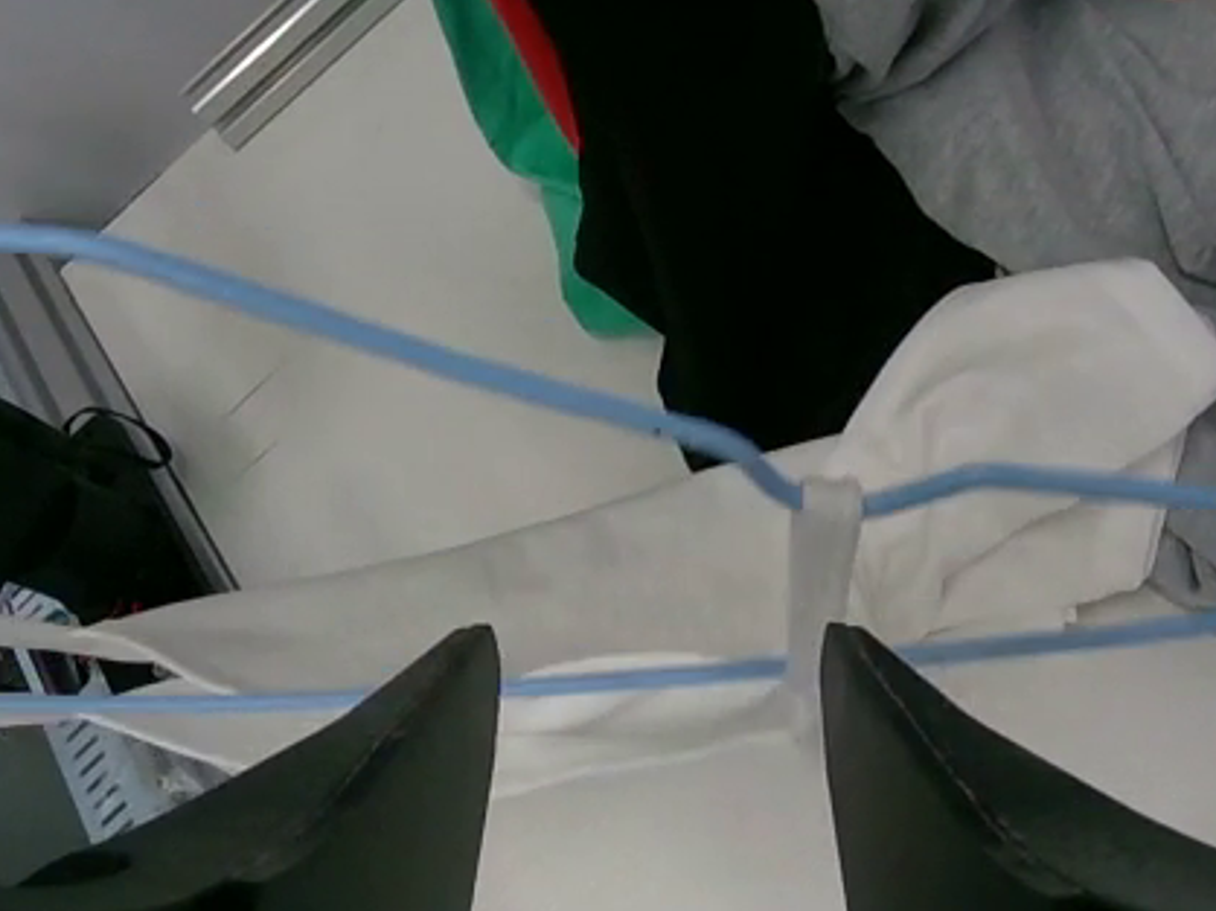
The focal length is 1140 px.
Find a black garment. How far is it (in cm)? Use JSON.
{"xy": [749, 219], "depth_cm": 40.8}
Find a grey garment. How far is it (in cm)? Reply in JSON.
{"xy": [1063, 114], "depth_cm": 43.2}
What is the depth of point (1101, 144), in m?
0.432
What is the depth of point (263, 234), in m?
0.684
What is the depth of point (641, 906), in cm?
45.2
